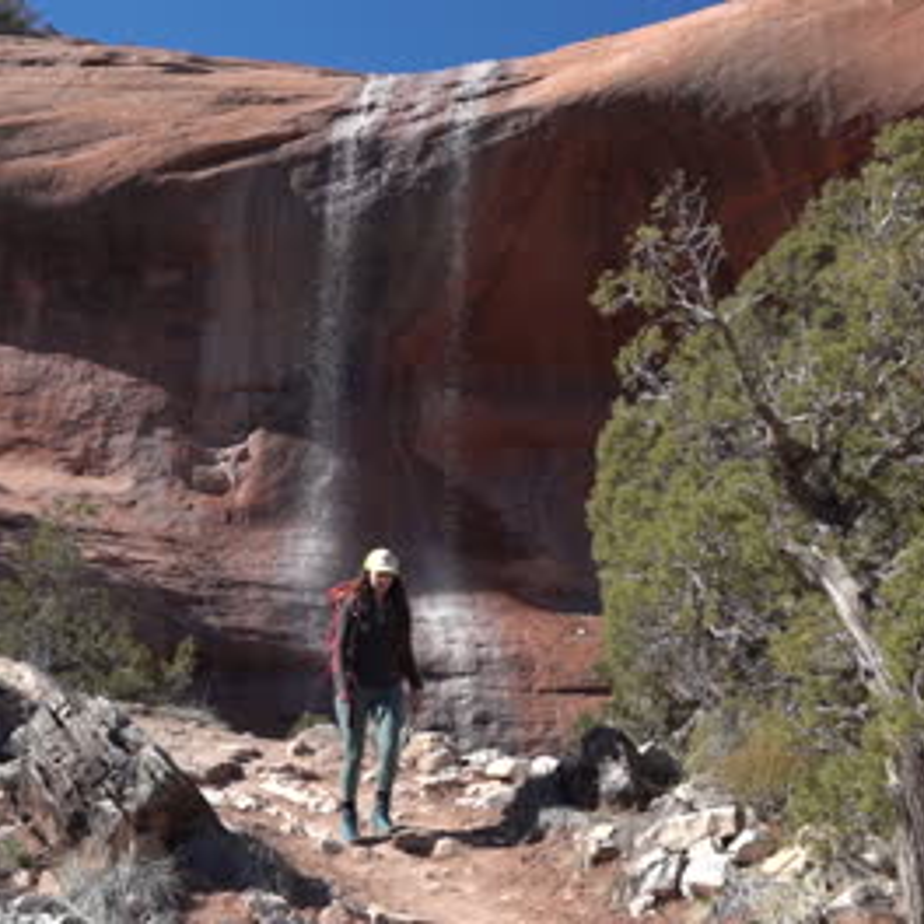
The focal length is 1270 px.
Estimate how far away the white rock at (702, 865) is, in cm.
587.5
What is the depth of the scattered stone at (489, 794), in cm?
787.1
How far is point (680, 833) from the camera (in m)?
6.24
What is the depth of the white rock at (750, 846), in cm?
597.9
